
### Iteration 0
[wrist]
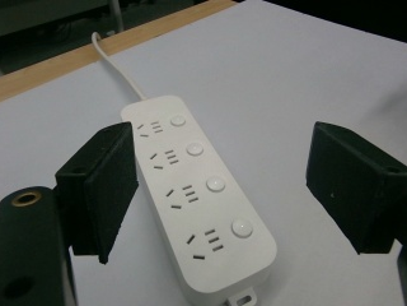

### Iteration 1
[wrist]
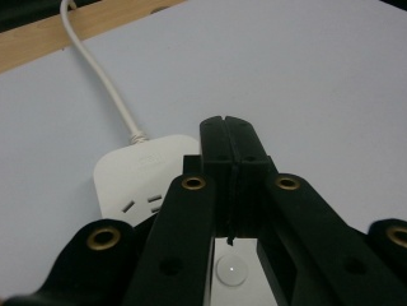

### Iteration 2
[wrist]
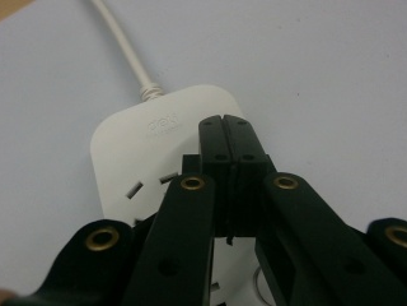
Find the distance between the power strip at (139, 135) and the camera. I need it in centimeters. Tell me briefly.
That's 12.1 centimetres.
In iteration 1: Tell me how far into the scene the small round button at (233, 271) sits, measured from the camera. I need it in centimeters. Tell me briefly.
The depth is 13.2 centimetres.
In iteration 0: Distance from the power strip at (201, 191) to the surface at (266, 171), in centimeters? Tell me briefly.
8.5 centimetres or so.
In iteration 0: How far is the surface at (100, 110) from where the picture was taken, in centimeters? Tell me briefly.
It's roughly 33.7 centimetres from the lens.
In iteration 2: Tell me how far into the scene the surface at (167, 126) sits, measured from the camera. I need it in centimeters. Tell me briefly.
About 12.2 centimetres from the camera.
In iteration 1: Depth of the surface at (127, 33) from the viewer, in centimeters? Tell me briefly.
Estimated at 29.7 centimetres.
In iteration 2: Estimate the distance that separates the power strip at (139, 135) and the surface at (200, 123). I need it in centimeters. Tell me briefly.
The distance is about 2.8 centimetres.
